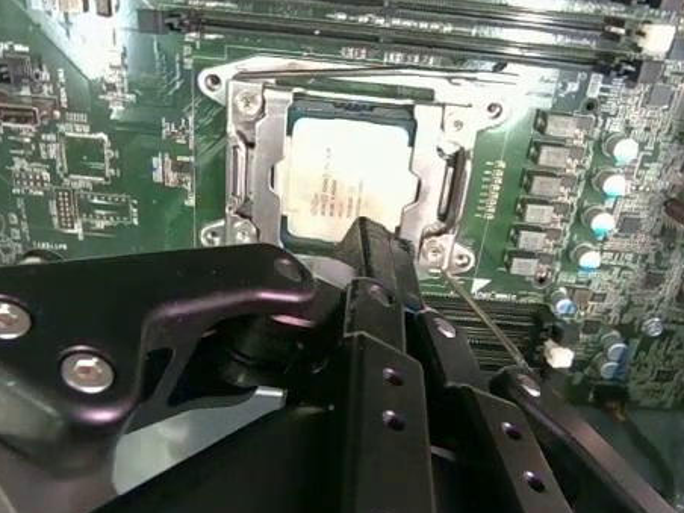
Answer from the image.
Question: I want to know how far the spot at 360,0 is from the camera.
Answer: 19.2 cm.

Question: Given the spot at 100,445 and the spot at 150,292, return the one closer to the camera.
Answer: The spot at 100,445.

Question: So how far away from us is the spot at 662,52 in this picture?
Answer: 18.4 cm.

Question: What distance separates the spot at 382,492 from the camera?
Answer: 6.7 cm.

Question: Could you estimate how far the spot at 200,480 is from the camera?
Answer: 6.7 cm.

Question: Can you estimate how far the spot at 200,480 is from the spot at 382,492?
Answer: 2.1 cm.

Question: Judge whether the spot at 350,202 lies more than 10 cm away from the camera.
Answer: Yes.

